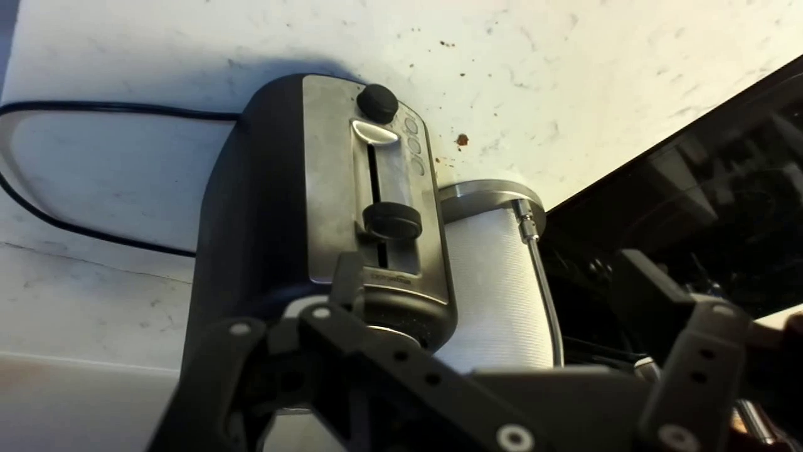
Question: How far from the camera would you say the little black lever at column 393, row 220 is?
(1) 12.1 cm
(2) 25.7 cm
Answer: 2

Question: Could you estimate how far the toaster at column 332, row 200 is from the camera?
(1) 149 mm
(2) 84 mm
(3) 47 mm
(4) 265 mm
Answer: 4

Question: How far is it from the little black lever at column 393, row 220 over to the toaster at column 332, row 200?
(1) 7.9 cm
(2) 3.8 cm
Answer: 2

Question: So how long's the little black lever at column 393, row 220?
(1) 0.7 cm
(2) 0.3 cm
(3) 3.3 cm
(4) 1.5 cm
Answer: 3

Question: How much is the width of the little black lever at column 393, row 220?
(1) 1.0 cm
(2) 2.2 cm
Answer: 2

